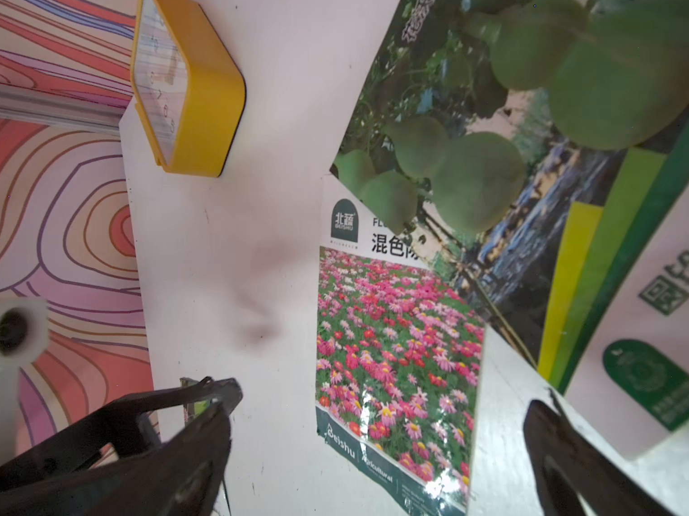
(1) the mixed-flower packet located at (399,331) less than 2 inches from the end effector fingertips
Solution: No
